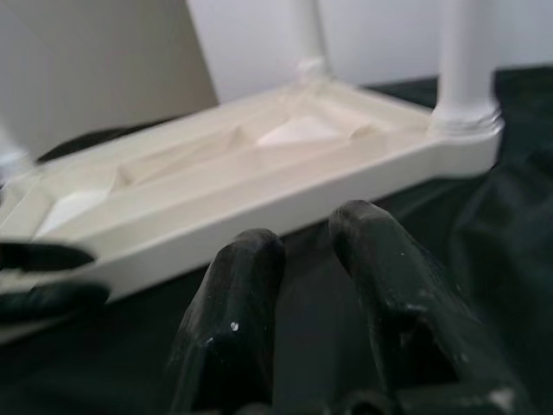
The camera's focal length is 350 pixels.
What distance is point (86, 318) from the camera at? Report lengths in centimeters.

Approx. 20.9 centimetres

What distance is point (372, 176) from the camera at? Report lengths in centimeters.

Approx. 25.3 centimetres

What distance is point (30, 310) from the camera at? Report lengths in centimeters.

Approx. 19.3 centimetres

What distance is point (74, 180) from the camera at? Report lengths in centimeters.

Approx. 39.5 centimetres

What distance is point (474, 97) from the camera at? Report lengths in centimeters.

Approx. 23.9 centimetres

